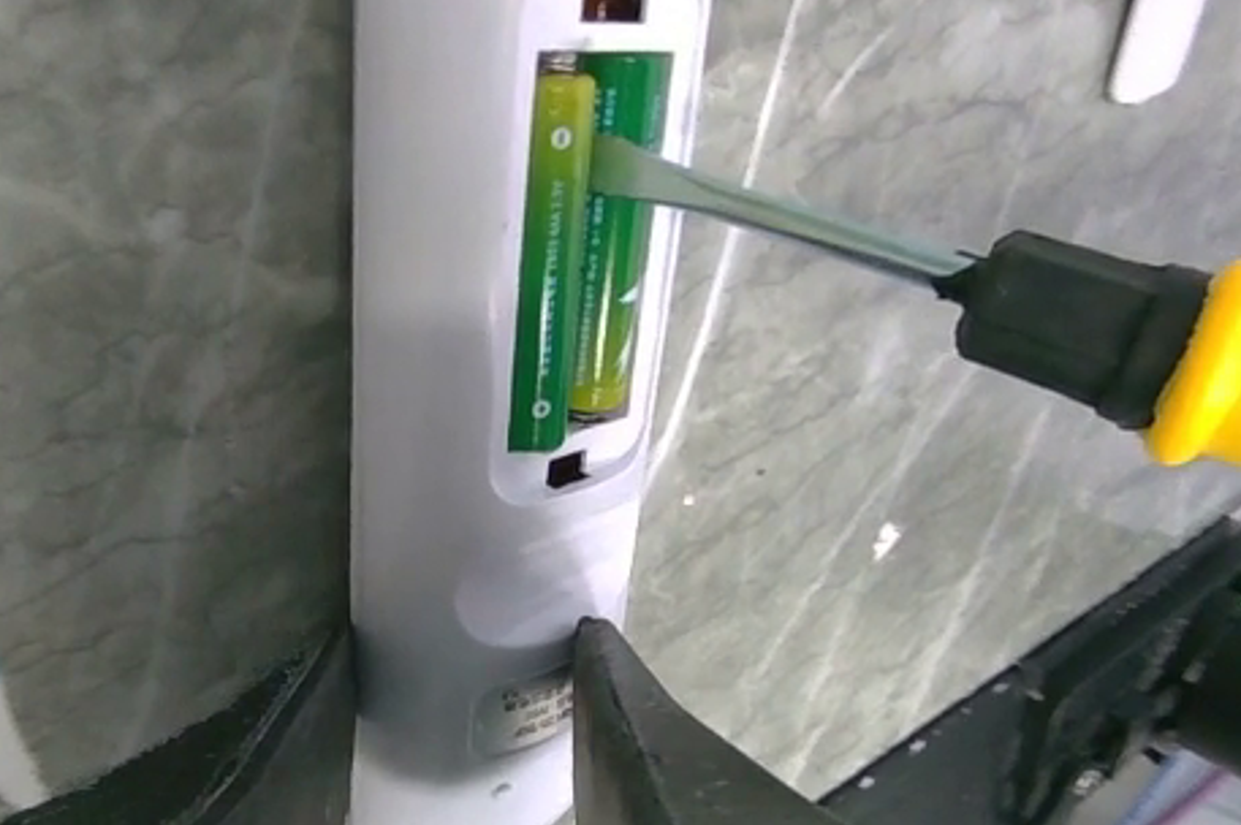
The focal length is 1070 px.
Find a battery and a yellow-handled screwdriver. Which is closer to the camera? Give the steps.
Battery: pixel (566, 96), depth: about 11.1 cm
Yellow-handled screwdriver: pixel (1228, 367), depth: about 8.9 cm
Depths: 8.9 < 11.1
Closer: yellow-handled screwdriver
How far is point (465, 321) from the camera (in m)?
0.12
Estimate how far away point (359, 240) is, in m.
0.12
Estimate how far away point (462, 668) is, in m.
0.14
